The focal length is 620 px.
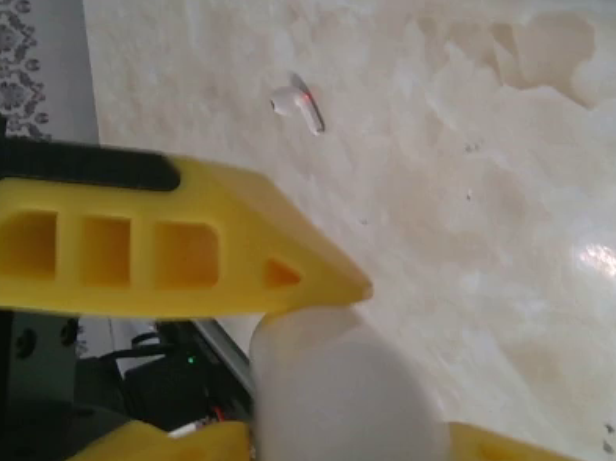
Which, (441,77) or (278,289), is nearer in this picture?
(278,289)

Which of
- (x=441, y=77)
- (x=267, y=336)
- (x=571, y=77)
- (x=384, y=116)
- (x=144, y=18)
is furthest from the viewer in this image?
(x=144, y=18)

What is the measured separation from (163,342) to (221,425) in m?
0.492

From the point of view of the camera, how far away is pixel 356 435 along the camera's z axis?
0.244 feet

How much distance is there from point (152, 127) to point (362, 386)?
1.556 feet

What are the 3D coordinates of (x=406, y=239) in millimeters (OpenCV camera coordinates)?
(45, 4, 277)

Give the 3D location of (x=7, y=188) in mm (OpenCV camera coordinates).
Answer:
(-44, -6, 93)

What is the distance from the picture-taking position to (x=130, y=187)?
94 mm

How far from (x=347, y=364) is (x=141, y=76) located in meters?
0.476

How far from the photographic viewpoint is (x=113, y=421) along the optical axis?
0.474 feet

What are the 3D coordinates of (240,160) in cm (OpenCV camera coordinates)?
(-4.3, -4.5, 39.8)

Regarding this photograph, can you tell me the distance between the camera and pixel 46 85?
678 mm

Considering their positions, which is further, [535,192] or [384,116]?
[384,116]

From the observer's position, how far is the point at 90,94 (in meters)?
0.708

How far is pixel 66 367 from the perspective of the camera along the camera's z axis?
0.489ft

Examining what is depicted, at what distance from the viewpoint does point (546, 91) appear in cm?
19.7

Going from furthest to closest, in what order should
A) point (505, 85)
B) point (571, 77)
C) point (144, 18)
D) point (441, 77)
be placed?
point (144, 18), point (441, 77), point (505, 85), point (571, 77)

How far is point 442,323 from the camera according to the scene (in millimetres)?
271

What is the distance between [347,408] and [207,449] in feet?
0.065

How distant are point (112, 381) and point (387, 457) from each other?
487mm

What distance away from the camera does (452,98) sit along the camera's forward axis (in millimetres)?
232

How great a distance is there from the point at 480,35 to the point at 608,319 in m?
0.106

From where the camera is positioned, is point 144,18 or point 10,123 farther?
point 10,123
